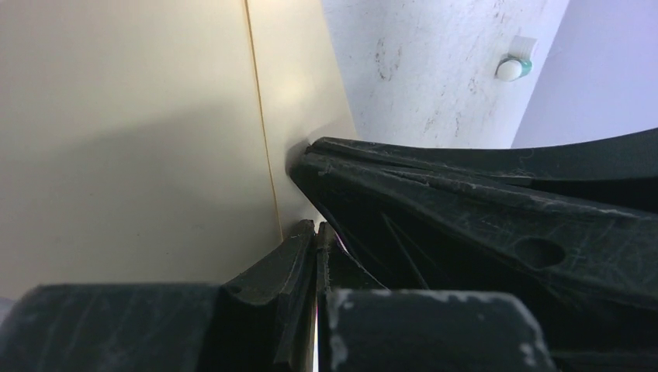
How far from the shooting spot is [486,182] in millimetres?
94

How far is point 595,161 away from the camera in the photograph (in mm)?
88

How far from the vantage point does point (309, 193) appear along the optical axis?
121 mm

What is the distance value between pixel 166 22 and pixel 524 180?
0.099 m

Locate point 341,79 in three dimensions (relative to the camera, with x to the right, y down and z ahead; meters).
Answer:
(0.005, -0.043, 0.131)

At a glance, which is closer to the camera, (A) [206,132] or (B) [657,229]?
(B) [657,229]

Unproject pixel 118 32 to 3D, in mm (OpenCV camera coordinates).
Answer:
(-42, -32, 67)

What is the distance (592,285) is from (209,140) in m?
0.097

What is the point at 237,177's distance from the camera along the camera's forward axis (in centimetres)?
10.9

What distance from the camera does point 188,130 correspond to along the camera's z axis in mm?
88

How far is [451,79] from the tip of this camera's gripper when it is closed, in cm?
15.1

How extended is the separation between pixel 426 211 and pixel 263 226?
6.5 centimetres

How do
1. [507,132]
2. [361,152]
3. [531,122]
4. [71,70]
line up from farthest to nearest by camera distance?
[531,122]
[507,132]
[361,152]
[71,70]

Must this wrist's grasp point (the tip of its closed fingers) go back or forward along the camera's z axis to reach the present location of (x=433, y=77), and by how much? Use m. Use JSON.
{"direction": "forward", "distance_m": 0.053}

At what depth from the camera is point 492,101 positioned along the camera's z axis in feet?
1.153

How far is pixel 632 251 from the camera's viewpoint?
0.223 feet

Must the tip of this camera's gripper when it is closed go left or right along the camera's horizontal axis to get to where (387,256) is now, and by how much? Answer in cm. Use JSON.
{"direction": "right", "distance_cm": 2.5}

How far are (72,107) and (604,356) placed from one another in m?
0.123

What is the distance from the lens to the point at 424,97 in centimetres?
20.4

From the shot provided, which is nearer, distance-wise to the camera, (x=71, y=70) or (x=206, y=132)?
(x=71, y=70)

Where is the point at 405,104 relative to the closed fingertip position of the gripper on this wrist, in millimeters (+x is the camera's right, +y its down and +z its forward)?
(49, -65, 37)

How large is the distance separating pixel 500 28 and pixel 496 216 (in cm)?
24.8

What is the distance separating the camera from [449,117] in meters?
0.258

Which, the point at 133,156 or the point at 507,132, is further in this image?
the point at 507,132

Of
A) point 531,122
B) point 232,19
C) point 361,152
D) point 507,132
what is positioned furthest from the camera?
point 531,122

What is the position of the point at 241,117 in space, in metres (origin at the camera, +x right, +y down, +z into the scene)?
(-0.025, -0.022, 0.100)

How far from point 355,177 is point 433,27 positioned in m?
0.118
